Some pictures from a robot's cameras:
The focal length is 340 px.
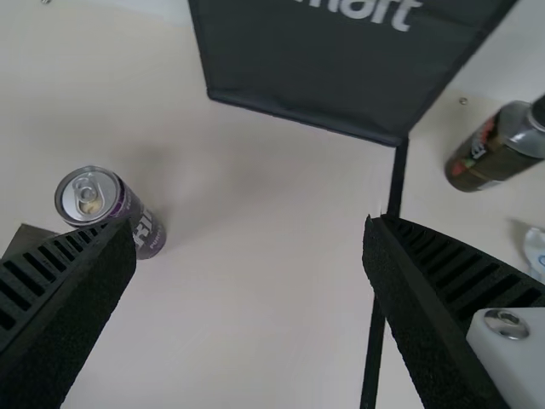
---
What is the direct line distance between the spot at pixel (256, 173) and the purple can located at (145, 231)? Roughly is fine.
Around 172mm
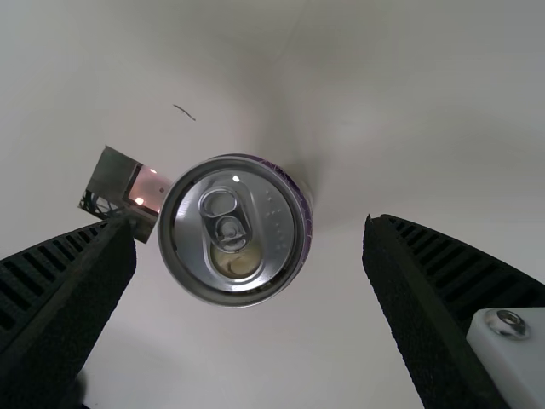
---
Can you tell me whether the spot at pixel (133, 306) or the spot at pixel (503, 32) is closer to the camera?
The spot at pixel (503, 32)
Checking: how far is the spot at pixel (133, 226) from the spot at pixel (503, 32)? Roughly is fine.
Around 322mm
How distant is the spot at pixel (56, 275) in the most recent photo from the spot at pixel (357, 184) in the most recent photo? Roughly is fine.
Around 216mm
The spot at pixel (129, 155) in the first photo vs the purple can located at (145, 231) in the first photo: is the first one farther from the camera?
Yes
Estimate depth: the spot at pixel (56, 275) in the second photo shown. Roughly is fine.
Around 81mm
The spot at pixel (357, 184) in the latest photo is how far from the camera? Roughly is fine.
Around 259mm
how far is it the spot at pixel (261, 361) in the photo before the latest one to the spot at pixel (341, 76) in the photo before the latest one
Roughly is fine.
Around 343mm
